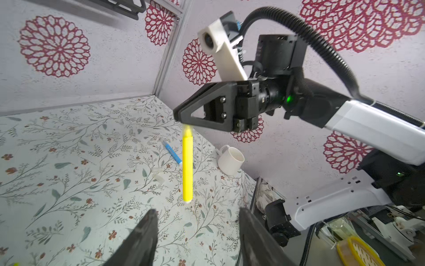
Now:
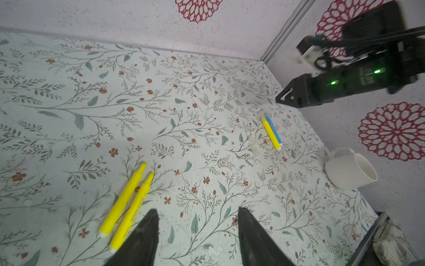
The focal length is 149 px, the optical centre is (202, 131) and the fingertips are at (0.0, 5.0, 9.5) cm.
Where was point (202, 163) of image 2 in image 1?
[104, 220]
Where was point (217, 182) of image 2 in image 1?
[126, 229]
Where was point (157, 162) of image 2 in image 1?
[39, 252]
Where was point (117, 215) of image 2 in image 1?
out of view
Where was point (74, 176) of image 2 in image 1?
out of view
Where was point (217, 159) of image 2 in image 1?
[121, 207]
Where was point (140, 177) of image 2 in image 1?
out of view
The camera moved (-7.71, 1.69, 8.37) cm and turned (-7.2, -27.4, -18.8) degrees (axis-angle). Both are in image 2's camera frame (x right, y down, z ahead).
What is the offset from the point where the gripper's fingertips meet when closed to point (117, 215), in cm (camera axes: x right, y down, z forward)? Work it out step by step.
Same point in image 1: out of view, so can't triangulate
Estimated depth ≈ 23.0 cm
Right of the camera ≈ -13.0 cm
Down from the camera ≈ 12.2 cm
From the fingertips = (right, down, depth) − fingertips = (-13.0, 12.2, 23.0) − (0.0, 5.0, 9.5) = (-13.0, 7.2, 13.5) cm
Would the fingertips close on that exact spot? no
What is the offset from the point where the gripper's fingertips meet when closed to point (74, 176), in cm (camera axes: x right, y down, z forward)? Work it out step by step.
Same point in image 1: out of view, so can't triangulate
Estimated depth ≈ 24.1 cm
Right of the camera ≈ -20.6 cm
Down from the camera ≈ 6.8 cm
From the fingertips = (right, down, depth) − fingertips = (-20.6, 6.8, 24.1) − (0.0, 5.0, 9.5) = (-20.6, 1.8, 14.6) cm
Would the fingertips close on that exact spot? no
